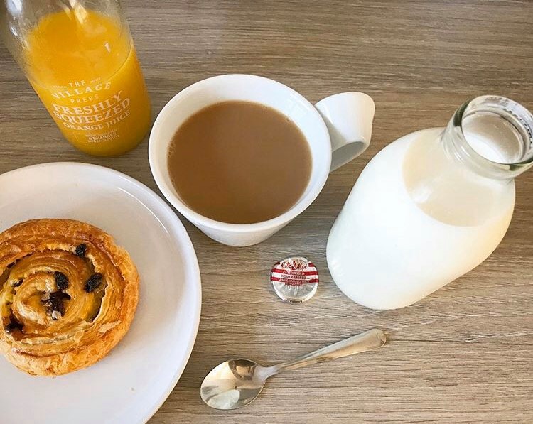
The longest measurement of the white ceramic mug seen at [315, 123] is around five inches.
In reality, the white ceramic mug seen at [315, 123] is four inches wide.
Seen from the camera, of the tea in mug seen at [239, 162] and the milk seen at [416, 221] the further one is the tea in mug.
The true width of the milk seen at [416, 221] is three inches.
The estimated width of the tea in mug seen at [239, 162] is three inches.
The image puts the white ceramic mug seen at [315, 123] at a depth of nineteen inches.
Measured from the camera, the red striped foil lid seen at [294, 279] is twenty inches away.
